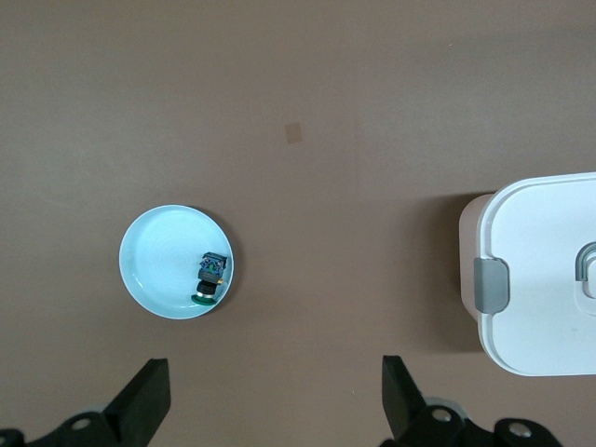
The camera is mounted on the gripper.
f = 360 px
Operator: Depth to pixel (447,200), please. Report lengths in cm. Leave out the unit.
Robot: 55.9
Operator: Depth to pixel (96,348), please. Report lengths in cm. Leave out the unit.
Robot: 61.8
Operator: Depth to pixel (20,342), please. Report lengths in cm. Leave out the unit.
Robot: 62.4
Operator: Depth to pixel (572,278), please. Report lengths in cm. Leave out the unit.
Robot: 41.7
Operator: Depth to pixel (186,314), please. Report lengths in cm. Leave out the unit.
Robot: 58.3
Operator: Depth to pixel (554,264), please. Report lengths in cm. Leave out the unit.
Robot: 41.5
